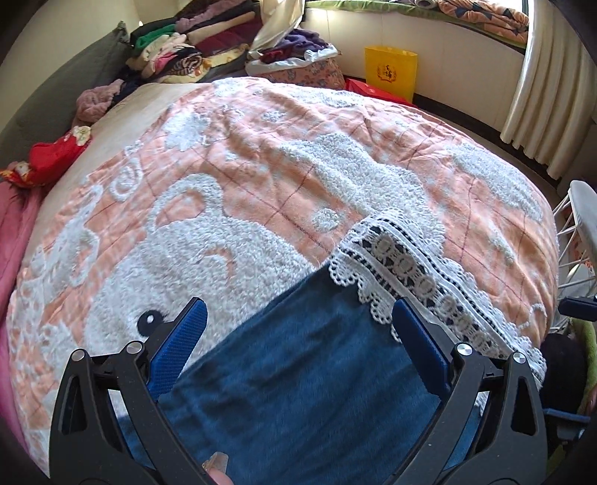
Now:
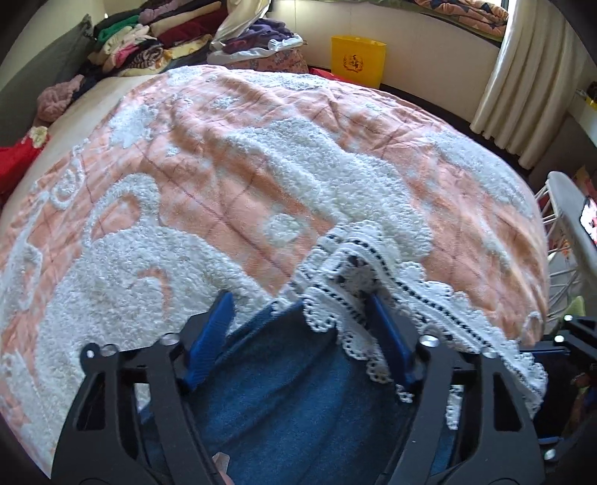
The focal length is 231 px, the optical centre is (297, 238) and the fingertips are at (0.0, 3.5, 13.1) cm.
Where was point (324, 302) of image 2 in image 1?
[348, 263]
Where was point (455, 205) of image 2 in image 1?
[466, 207]
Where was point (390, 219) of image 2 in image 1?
[411, 216]
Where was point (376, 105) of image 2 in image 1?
[404, 121]
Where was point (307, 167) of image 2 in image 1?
[346, 174]
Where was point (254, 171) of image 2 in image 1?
[305, 175]
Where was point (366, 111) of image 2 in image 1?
[395, 127]
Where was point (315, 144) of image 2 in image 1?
[353, 156]
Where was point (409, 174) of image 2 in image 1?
[429, 182]
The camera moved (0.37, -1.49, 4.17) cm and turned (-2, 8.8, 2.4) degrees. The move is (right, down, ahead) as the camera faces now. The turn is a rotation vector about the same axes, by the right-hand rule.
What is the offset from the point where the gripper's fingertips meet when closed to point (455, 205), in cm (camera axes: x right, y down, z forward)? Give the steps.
Match in image 1: (466, 207)
Lens distortion: too large to triangulate
Depth ≈ 15.0 cm
Right of the camera ≈ 12.6 cm
Down from the camera ≈ -2.7 cm
Offset = (right, down, depth) - fingertips = (12.6, -2.7, 15.0) - (0.0, 3.5, 13.1) = (12.6, -6.2, 1.9) cm
Between the fingers? no
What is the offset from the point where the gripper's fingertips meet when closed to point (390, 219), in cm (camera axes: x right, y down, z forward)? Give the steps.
Match in image 1: (411, 216)
Lens distortion: too large to triangulate
Depth ≈ 14.3 cm
Right of the camera ≈ 6.2 cm
Down from the camera ≈ -1.3 cm
Offset = (right, down, depth) - fingertips = (6.2, -1.3, 14.3) - (0.0, 3.5, 13.1) = (6.2, -4.8, 1.2) cm
Between the fingers? no
